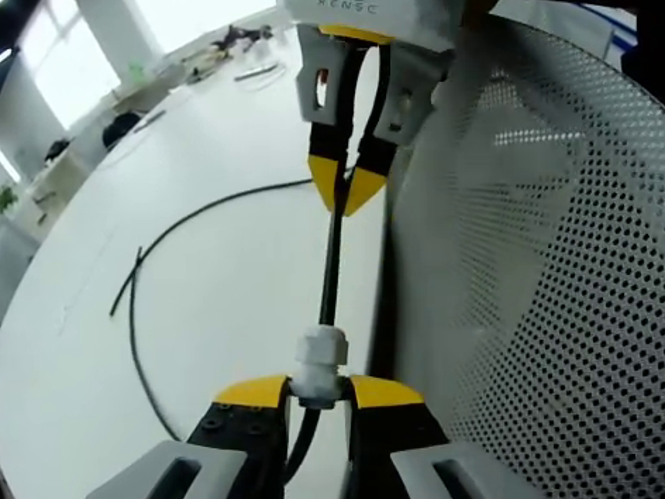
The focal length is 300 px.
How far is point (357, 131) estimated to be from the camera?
0.468m

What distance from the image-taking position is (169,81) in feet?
6.281

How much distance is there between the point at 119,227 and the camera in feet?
1.719

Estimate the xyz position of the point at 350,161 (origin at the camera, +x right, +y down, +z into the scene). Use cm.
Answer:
(2.6, -12.8, 42.1)

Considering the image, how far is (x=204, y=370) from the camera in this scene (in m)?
0.277

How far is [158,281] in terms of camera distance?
0.380 meters

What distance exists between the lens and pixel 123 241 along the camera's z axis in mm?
482

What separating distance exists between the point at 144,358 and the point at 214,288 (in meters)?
0.135

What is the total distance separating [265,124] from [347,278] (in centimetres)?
43.7

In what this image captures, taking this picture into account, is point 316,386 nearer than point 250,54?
Yes

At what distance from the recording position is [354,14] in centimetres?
7.3

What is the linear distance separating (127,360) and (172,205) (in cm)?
30.1

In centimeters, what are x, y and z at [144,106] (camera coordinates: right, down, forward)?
(-170.8, -131.0, 210.1)

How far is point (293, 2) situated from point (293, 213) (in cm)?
31.6

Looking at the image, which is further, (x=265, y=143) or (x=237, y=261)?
(x=265, y=143)

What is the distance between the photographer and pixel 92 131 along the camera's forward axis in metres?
1.164

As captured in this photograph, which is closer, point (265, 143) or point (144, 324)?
point (144, 324)

